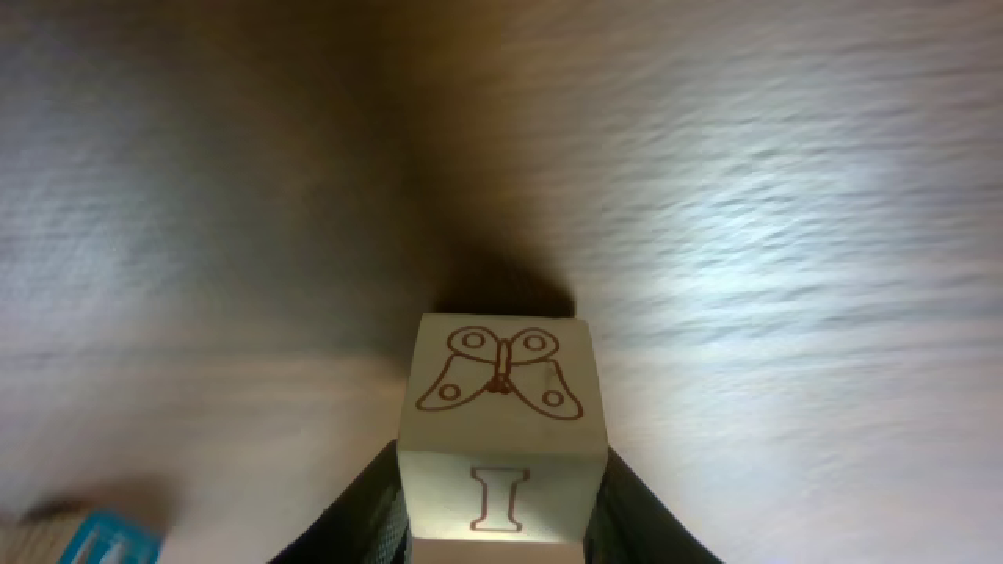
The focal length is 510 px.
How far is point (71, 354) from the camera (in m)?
0.111
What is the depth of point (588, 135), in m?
0.078
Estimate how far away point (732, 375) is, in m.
0.114
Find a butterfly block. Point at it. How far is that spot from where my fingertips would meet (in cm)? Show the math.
Where the fingertips would meet: at (495, 466), depth ≈ 9.5 cm
Butterfly block: at (503, 448), depth ≈ 7.4 cm
Ahead = object depth - fingertip depth = 7.4 - 9.5 = -2.1 cm
Right of the fingertips ≈ 0.1 cm
Down from the fingertips ≈ -1.0 cm
Total distance = √(ahead² + right² + down²) = √((-2.1)² + 0.1² + (-1.0)²) = 2.3 cm
